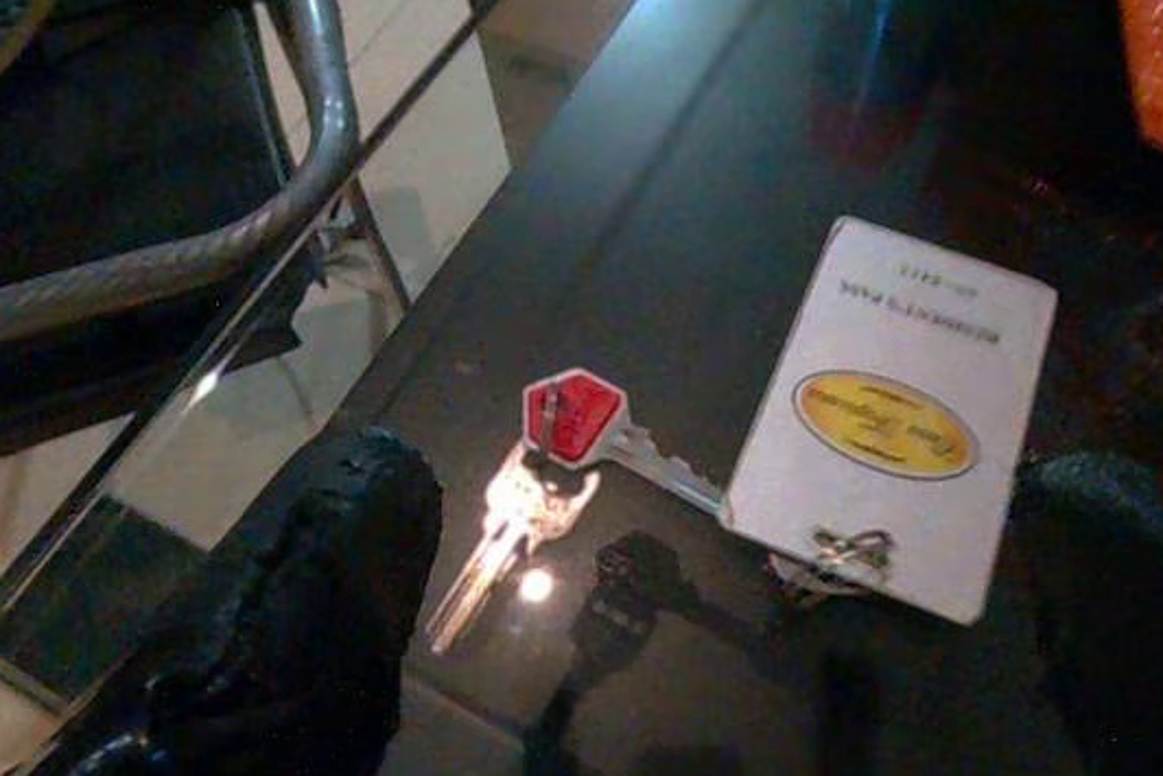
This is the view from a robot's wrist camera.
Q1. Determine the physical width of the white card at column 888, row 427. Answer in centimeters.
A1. About 5.1cm.

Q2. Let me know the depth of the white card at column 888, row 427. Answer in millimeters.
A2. About 175mm.

